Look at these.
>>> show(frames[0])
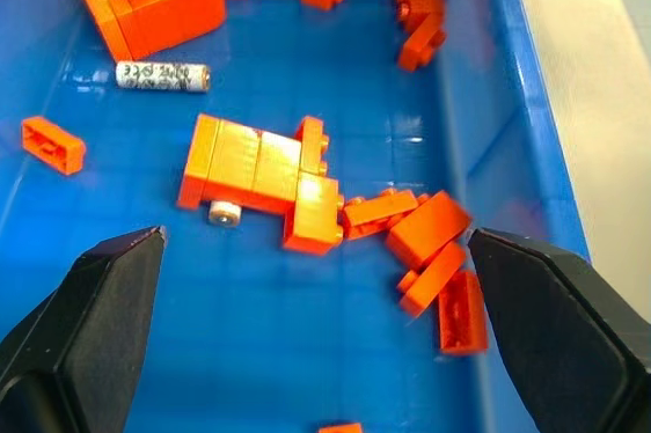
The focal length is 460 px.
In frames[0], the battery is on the left.
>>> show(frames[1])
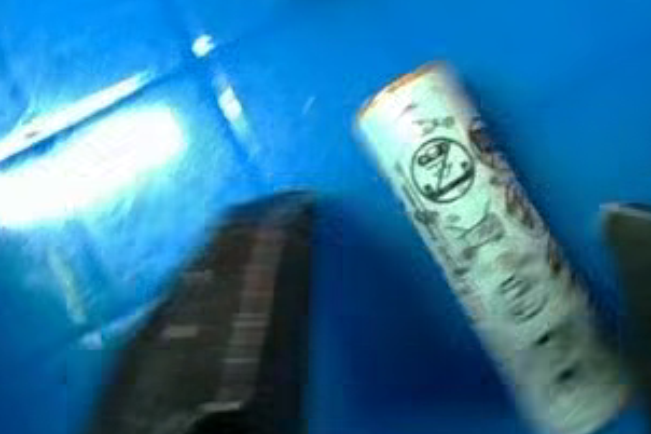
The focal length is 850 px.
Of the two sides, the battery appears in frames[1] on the right.
